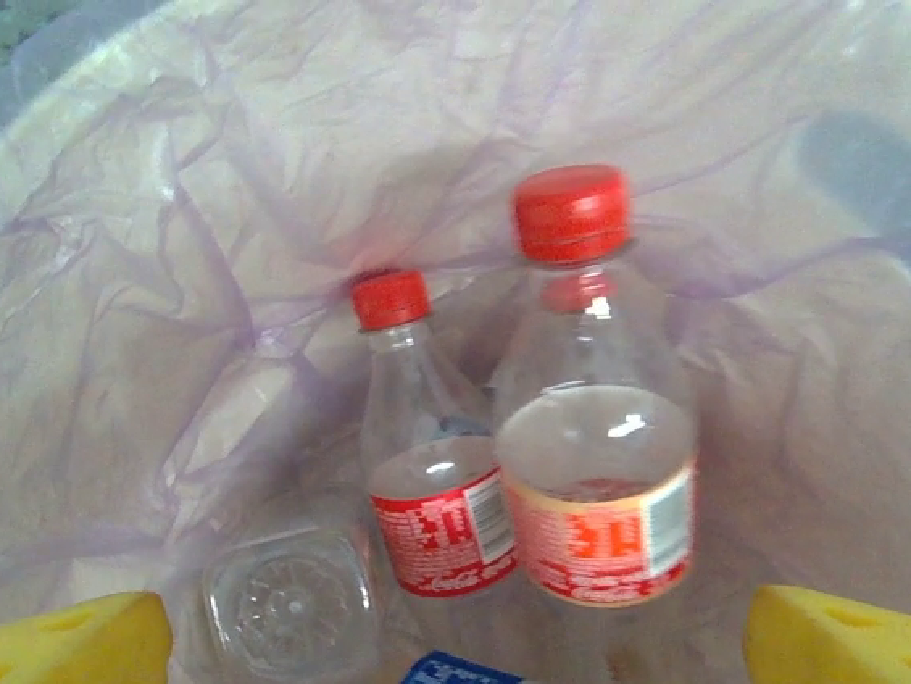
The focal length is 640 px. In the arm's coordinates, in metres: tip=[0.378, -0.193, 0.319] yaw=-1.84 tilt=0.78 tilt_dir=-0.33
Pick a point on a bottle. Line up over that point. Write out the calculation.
Bottle: pixel (428, 444)
Spot straight below the gripper: (426, 611)
Gap right in the picture ~ -0.002 m
Gap up in the picture ~ 0.059 m
Picture right, in the arm's axes = (cos(yaw), sin(yaw)) = (cos(-1.84), sin(-1.84)) = (-0.266, -0.964)
Picture up, in the arm's axes = (-sin(yaw), cos(yaw)) = (0.964, -0.266)
Move = gap right * picture right + gap up * picture up = -0.002 * (-0.266, -0.964) + 0.059 * (0.964, -0.266) = (0.057, -0.014) m
Goal = tip + move = (0.378, -0.193) + (0.057, -0.014) = (0.435, -0.207) m
Distance to move = sqrt(0.057**2 + (-0.014)**2) = 0.059 m
Lined up before the move (within 0.02 m)? 0.059 >= 0.02, so no
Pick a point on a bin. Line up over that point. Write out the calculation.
Bin: pixel (149, 242)
Spot straight below the gripper: (426, 611)
Gap right in the picture ~ -0.066 m
Gap up in the picture ~ 0.079 m
Picture right, in the arm's axes = (cos(yaw), sin(yaw)) = (cos(-1.84), sin(-1.84)) = (-0.266, -0.964)
Picture up, in the arm's axes = (-sin(yaw), cos(yaw)) = (0.964, -0.266)
Move = gap right * picture right + gap up * picture up = -0.066 * (-0.266, -0.964) + 0.079 * (0.964, -0.266) = (0.094, 0.043) m
Goal = tip + move = (0.378, -0.193) + (0.094, 0.043) = (0.472, -0.150) m
Distance to move = sqrt(0.094**2 + 0.043**2) = 0.103 m
Lined up before the move (within 0.02 m)? 0.103 >= 0.02, so no
